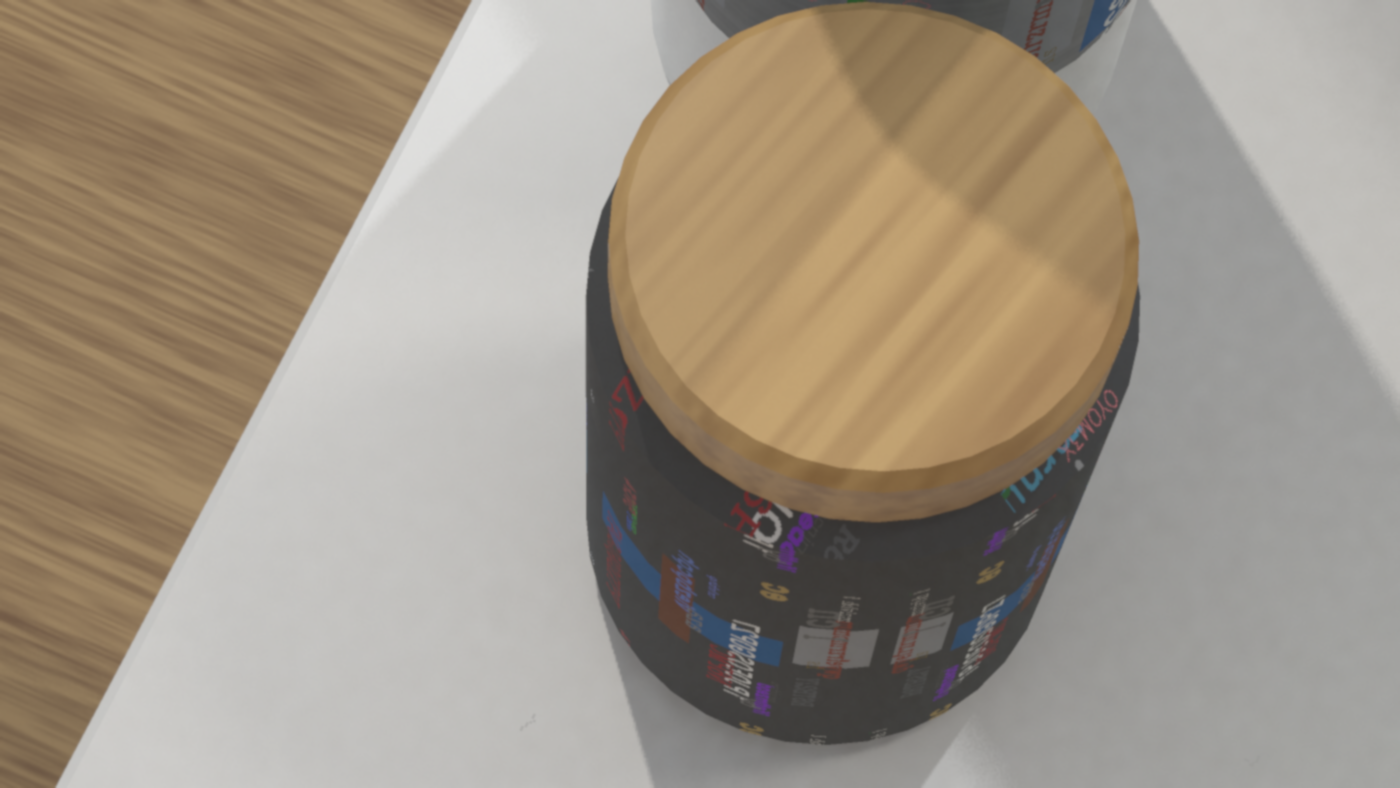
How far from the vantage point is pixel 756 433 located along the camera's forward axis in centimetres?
41.1

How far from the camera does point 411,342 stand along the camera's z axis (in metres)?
0.54

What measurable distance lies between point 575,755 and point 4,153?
85.3 cm

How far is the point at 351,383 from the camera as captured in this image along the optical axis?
534mm

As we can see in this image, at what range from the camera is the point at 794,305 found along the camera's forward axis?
0.42 metres

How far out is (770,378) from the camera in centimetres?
41.3

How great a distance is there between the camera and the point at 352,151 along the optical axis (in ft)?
4.34

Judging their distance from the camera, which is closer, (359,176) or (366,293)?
(366,293)

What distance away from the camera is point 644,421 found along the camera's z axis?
430 mm

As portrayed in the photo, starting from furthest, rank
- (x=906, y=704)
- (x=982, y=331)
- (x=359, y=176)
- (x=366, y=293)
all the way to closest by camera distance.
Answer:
(x=359, y=176) → (x=366, y=293) → (x=906, y=704) → (x=982, y=331)

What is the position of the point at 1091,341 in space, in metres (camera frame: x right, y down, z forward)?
(0.047, -0.006, 0.416)

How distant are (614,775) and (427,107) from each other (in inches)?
4.41

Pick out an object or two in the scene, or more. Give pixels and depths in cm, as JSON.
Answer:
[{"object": "jar", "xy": [850, 366], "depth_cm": 41.4}]

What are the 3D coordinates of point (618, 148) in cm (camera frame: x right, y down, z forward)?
(-1.3, -3.9, 54.9)

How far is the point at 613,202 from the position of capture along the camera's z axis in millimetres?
423

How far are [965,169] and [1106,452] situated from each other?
4.70 inches

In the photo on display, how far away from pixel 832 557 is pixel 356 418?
4.97 inches

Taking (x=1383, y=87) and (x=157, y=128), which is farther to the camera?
(x=157, y=128)
